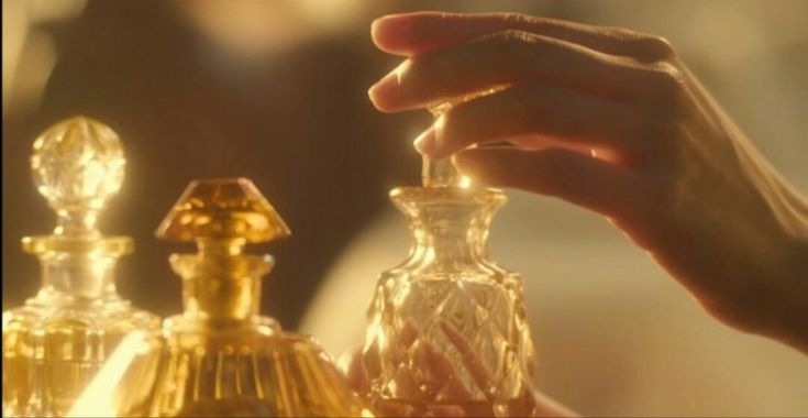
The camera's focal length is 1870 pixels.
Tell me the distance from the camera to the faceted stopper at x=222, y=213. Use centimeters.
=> 49.9
